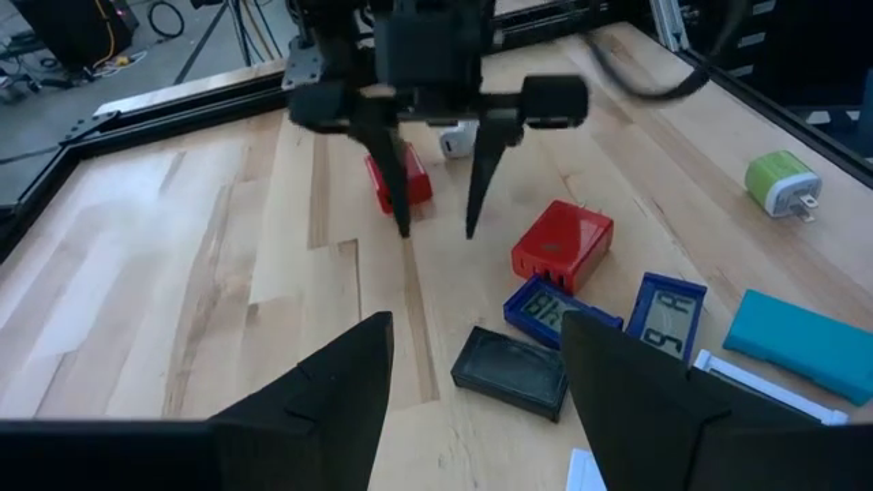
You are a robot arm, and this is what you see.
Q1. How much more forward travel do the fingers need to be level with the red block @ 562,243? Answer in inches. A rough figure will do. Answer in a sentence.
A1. The red block @ 562,243 lies ahead of the gripper tips, along the gripper axis, by 7in.

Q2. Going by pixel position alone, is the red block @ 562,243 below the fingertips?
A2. No.

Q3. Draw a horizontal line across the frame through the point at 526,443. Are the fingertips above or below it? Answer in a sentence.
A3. The fingertips appear above the point at 526,443 in the frame.

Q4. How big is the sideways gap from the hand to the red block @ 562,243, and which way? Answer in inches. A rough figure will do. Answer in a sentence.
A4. The lateral shift required before the jaws line up with the red block @ 562,243 is 3in right.

